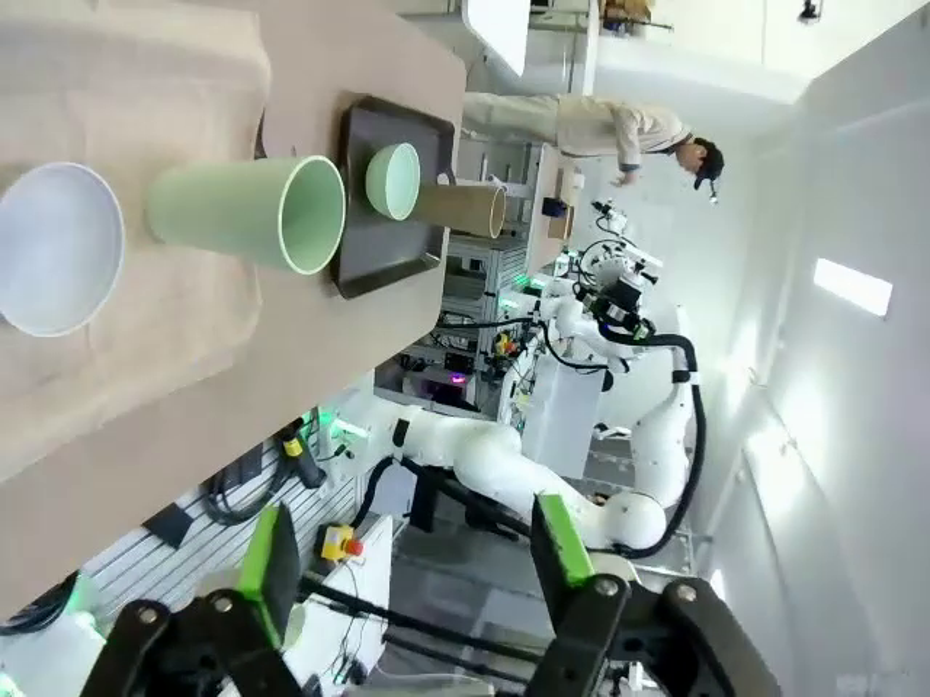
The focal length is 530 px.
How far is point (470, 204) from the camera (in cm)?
82.8
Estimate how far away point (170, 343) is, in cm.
44.1
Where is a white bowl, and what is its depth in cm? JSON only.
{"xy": [57, 246], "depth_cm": 29.8}
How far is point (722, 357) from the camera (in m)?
4.91
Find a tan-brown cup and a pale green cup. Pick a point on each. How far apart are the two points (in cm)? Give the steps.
Tan-brown cup: pixel (462, 206), depth ≈ 83.4 cm
Pale green cup: pixel (249, 212), depth ≈ 34.0 cm
Offset across the image ≈ 21.4 cm
Depth offset = 83.4 - 34.0 = 49.4 cm
Distance = √(offset across the image² + depth offset²) = √(21.4² + 49.4²) = 53.8 cm
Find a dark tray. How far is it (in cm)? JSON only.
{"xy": [364, 254], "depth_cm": 79.2}
